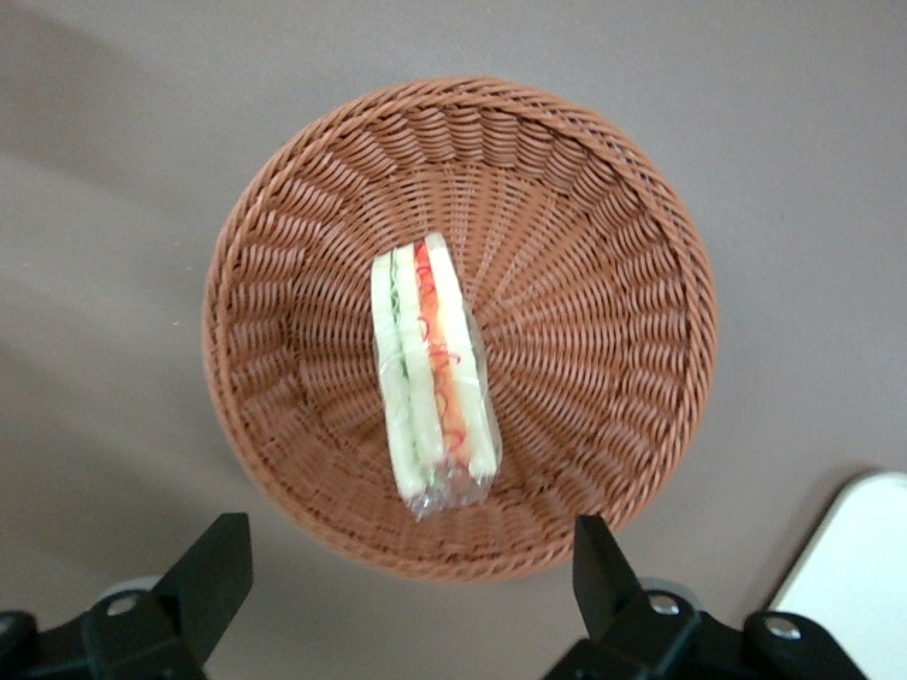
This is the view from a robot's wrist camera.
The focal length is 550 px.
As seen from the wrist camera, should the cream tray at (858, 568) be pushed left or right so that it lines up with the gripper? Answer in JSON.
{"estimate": "left"}
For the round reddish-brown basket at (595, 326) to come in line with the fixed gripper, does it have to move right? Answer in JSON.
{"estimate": false}
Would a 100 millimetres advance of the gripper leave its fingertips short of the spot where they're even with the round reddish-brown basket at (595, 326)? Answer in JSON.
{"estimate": true}
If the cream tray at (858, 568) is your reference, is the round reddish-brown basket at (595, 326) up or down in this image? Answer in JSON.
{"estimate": "up"}
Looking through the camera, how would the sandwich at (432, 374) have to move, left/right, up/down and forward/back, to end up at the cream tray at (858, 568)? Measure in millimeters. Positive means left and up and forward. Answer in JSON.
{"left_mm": -300, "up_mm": -146, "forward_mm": 119}
